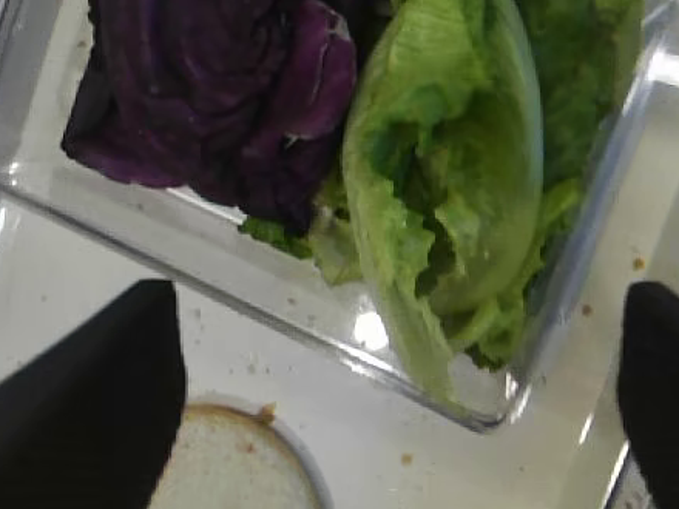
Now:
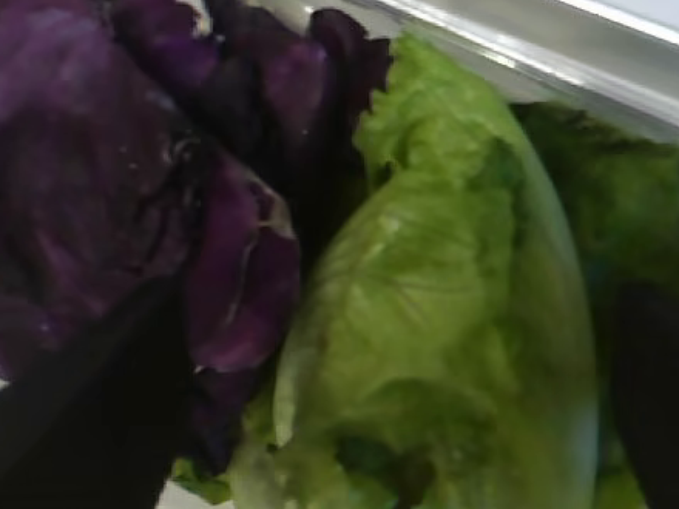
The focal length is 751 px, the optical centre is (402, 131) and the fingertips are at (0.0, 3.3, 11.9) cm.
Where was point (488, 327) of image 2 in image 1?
[473, 57]
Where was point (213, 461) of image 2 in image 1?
[298, 225]
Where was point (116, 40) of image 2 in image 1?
out of view
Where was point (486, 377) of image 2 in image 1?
[473, 81]
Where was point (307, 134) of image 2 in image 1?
out of view
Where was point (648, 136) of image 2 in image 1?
out of view
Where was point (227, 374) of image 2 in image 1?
[311, 143]
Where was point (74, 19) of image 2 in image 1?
out of view
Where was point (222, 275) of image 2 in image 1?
[307, 69]
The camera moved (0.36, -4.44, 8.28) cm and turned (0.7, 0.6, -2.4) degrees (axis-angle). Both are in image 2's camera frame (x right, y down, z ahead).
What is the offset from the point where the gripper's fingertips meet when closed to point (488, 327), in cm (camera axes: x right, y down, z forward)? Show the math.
Same point in image 1: (473, 57)
Lens distortion: small
Corrected for the turn = (473, 57) rotated by (-0.7, -0.6, 2.4) degrees = (468, 69)
Parallax in y = 69 − 327 = -258 px
Pixels from centre = 69 − 131 = -62 px
Depth = (focal length × move down − pixels from centre × move ahead) / parallax = (751 × (-4.44) − (-62) × 8.28) / (-258) = (-3334.44 − (-513.36)) / (-258) = -2821.08 / (-258) = 10.9 cm
Right of the camera = (x − centre x) × depth / focal length = (488 − 402) × 10.9 / 751 = 1.2 cm
Down from the camera = (y − centre y) × depth / focal length = (327 − 131) × 10.9 / 751 = 2.8 cm
Offset = (right, down, depth) − fingertips = (1.2, 2.8, 10.9) − (0.0, 3.3, 11.9) = (1.2, -0.5, -1.0) cm
Would closing now pinch that exact spot? yes
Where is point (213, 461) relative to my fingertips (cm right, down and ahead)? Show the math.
Same point in image 1: (298, 225)
Lens distortion: small
Corrected for the turn = (298, 225) rotated by (-0.7, -0.6, 2.4) degrees = (286, 230)
Parallax in y = 230 − 461 = -231 px
Pixels from centre = 230 − 131 = 99 px
Depth = (focal length × move down − pixels from centre × move ahead) / parallax = (751 × (-4.44) − 99 × 8.28) / (-231) = (-3334.44 − 819.72) / (-231) = -4154.16 / (-231) = 18.0 cm
Right of the camera = (x − centre x) × depth / focal length = (213 − 402) × 18.0 / 751 = -4.5 cm
Down from the camera = (y − centre y) × depth / focal length = (461 − 131) × 18.0 / 751 = 7.9 cm
Offset = (right, down, depth) − fingertips = (-4.5, 7.9, 18.0) − (0.0, 3.3, 11.9) = (-4.5, 4.6, 6.1) cm
Would closing now pinch that exact spot? no
